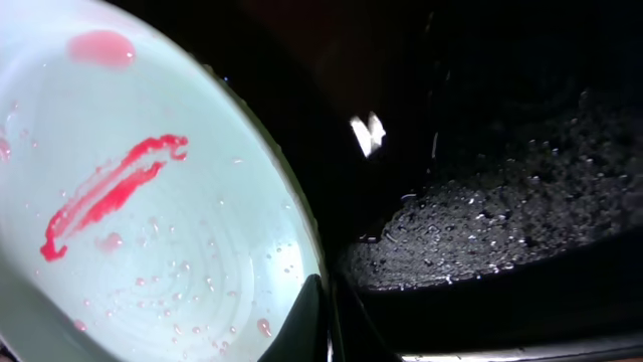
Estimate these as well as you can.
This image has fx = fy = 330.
For the plate at (152,202) and the wet tray at (502,202), which is farther from the camera?
A. the plate
B. the wet tray
A.
Is pixel (163,183) nearer to the point the photo was taken from than pixel (55,288)?
A. No
B. Yes
B.
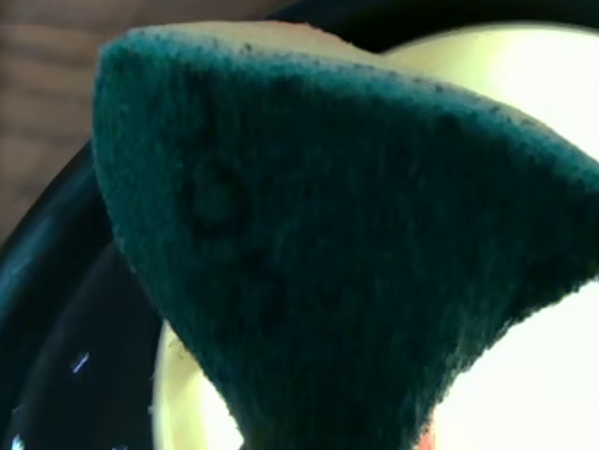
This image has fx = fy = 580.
For pixel (375,305) and pixel (585,18), which is farther from the camera?
A. pixel (585,18)
B. pixel (375,305)
A.
Is the green sponge at (322,249) nearer to the point the photo was taken from than pixel (55,401)?
A. Yes
B. No
A.
